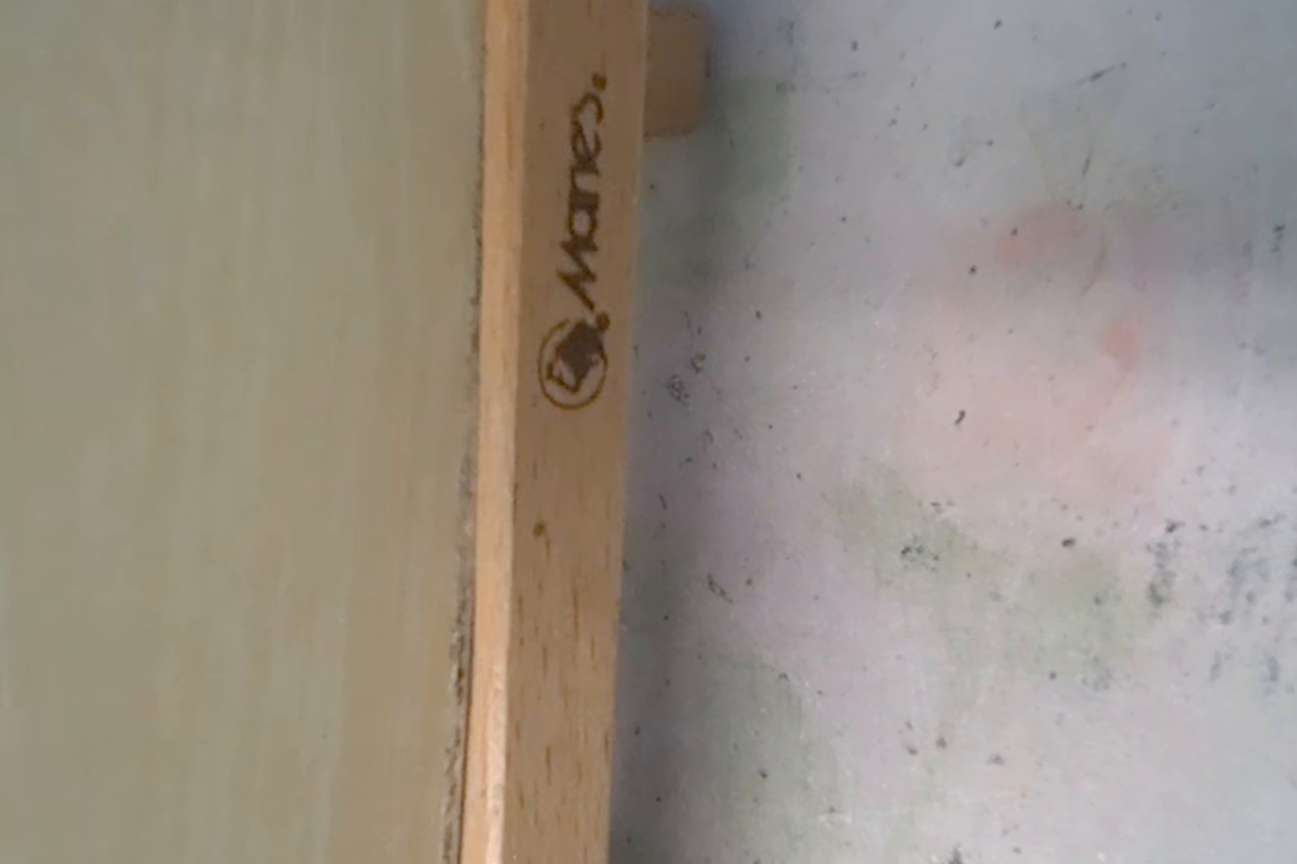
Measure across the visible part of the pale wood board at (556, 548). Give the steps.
Physical size ~ 2.0 cm
Endpoints: (475, 546), (619, 551)
Size in pixels = sqrt((619 - 475)**2 + (551 - 546)**2) = 144 px
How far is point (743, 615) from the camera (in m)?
0.198
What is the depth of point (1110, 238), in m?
0.164
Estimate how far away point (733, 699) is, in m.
0.202
